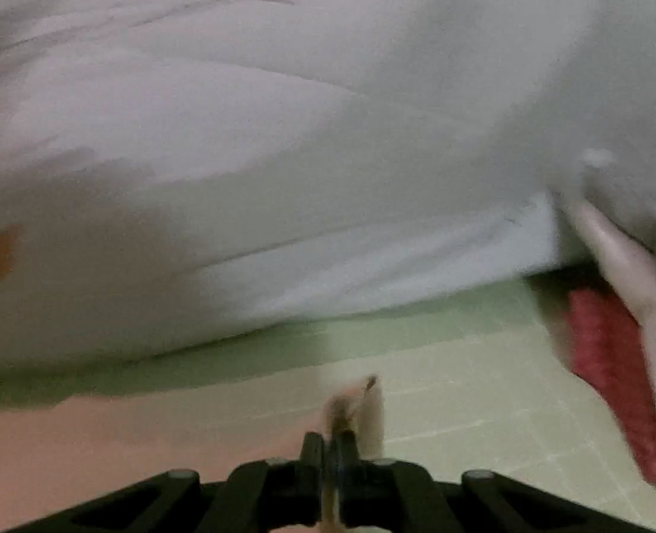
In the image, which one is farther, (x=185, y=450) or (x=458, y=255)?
(x=458, y=255)

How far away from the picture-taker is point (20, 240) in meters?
0.255

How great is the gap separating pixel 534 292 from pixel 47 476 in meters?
0.472

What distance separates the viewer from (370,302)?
0.408m

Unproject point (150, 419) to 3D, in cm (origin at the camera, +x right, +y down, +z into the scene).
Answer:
(-13.6, 11.2, 30.1)

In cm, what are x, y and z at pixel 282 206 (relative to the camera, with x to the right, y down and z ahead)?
(-3.2, -4.2, 30.5)

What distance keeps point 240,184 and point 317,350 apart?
0.158 metres

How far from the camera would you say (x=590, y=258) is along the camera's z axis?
1.351 feet

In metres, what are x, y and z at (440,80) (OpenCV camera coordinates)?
(0.073, -0.125, 0.269)

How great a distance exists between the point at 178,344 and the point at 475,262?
0.937 feet

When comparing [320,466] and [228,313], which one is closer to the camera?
[320,466]

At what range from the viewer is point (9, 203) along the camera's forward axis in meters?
0.237

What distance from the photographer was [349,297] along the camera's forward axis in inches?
15.67

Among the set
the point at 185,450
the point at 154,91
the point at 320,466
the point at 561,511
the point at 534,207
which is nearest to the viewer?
the point at 561,511

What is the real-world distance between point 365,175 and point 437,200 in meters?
0.074

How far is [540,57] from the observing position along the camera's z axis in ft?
0.874

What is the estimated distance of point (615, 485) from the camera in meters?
0.218

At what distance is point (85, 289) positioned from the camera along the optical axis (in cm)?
30.1

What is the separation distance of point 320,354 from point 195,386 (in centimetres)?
10.7

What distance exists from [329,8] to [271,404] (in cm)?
27.1

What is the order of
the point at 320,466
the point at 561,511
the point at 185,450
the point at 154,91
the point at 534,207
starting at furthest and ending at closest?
the point at 534,207 → the point at 185,450 → the point at 154,91 → the point at 320,466 → the point at 561,511

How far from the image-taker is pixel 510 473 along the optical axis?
24.1 centimetres

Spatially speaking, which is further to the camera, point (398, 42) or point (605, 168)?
point (605, 168)
